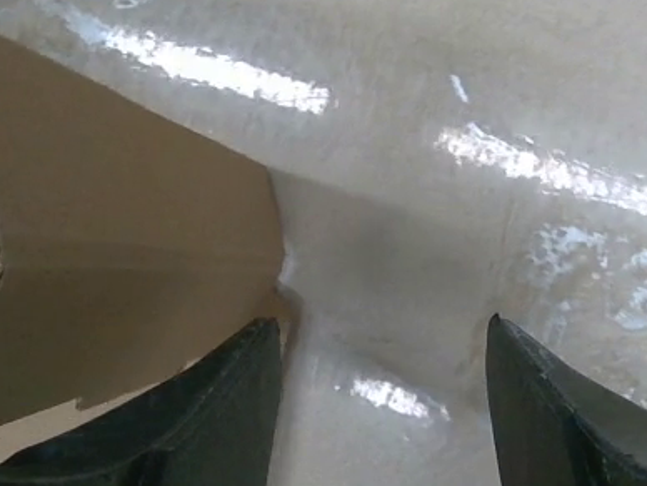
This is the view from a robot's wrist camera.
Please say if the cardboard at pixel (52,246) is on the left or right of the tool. The cardboard at pixel (52,246)? left.
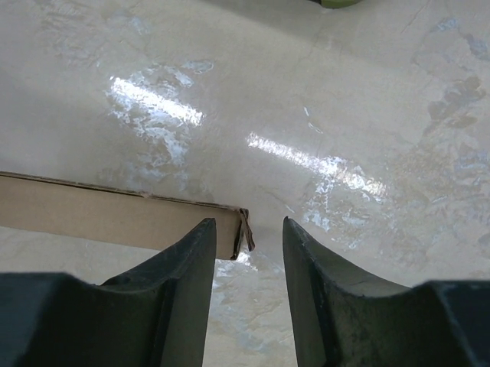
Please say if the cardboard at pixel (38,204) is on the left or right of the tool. The cardboard at pixel (38,204)? left.
